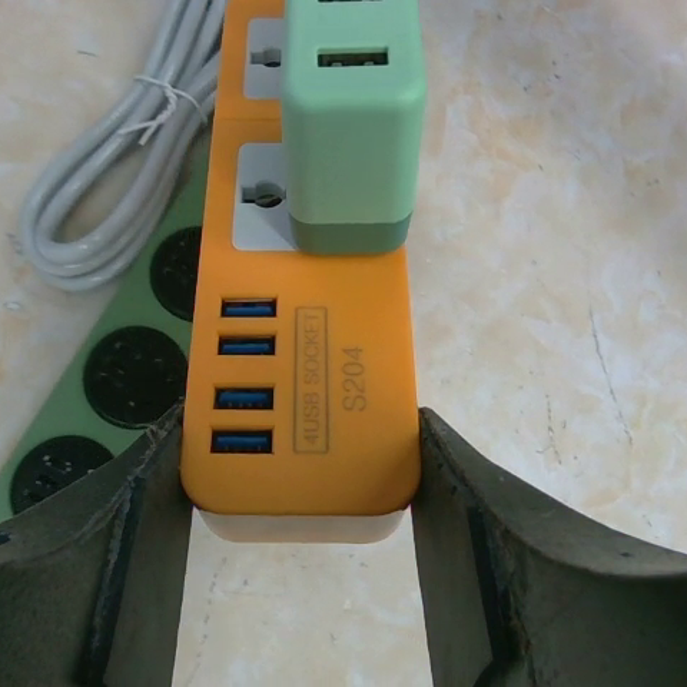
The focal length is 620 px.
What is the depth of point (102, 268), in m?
0.251
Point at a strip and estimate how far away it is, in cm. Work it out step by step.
Pixel: (302, 387)
Endpoints: (311, 308), (311, 452)
Span in the image = 452 - 308 = 144 px
True span: about 3.1 cm
Depth = focal length * true span / span in the image = 620 * 3.1 / 144 = 13.3 cm
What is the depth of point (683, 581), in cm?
4.3
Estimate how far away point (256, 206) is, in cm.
14.3
